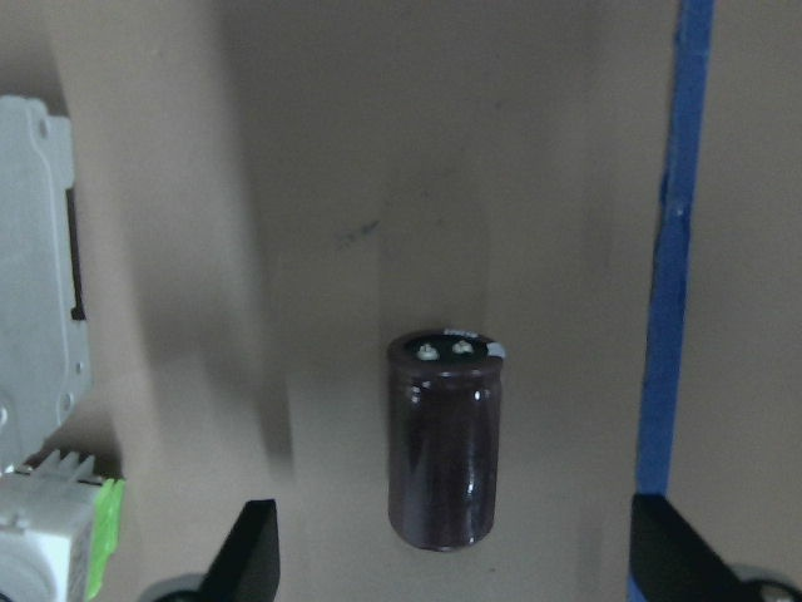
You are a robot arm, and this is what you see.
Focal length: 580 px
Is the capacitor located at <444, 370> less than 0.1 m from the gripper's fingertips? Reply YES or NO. YES
